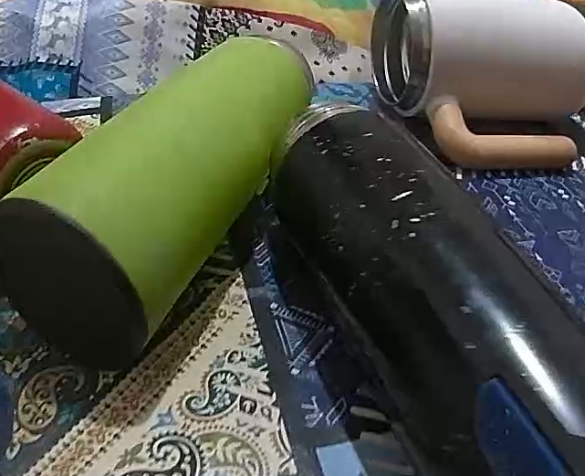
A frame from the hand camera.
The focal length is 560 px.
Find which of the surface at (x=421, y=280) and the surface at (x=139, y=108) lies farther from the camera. surface at (x=139, y=108)
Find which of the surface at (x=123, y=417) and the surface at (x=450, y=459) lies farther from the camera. surface at (x=123, y=417)
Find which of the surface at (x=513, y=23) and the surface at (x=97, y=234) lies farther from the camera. surface at (x=513, y=23)
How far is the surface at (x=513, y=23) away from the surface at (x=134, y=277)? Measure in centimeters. 26.6
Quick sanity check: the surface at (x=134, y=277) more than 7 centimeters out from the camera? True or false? True.
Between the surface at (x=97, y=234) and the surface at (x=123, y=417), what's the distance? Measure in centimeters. 6.3
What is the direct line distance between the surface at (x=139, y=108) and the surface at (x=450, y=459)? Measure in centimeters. 15.9
